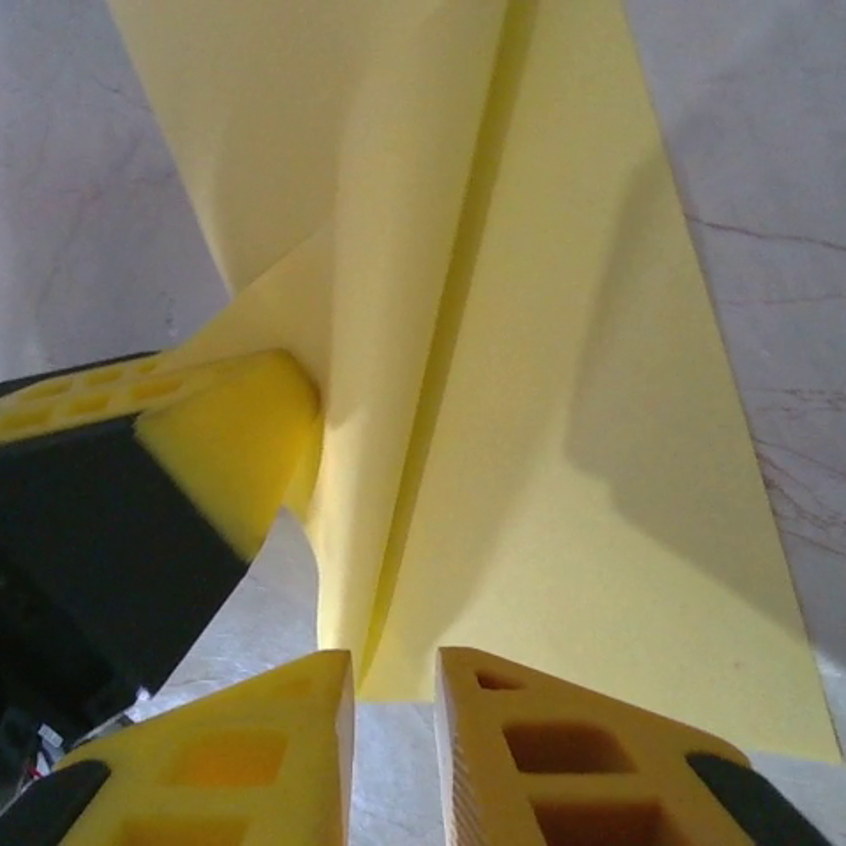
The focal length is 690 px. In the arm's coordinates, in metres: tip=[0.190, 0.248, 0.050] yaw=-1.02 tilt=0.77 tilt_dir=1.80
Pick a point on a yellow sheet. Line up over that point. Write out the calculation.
Yellow sheet: pixel (430, 185)
Going straight down, the gripper lands at: (543, 587)
Gap right in the image ≈ -0.021 m
Gap up in the image ≈ 0.067 m
Image right, in the arm's axes = (cos(yaw), sin(yaw)) = (cos(-1.02), sin(-1.02)) = (0.523, -0.852)
Image up, in the arm's axes = (-sin(yaw), cos(yaw)) = (0.852, 0.523)
Move = gap right × image right + gap up × image up = -0.021 × (0.523, -0.852) + 0.067 × (0.852, 0.523) = (0.046, 0.053) m
Target = tip + move = (0.190, 0.248) + (0.046, 0.053) = (0.236, 0.301) m
Length of the move = √(0.046² + 0.053²) = 0.070 m
Lined up to begin with (within 0.02 m)? 0.070 ≥ 0.02, so no
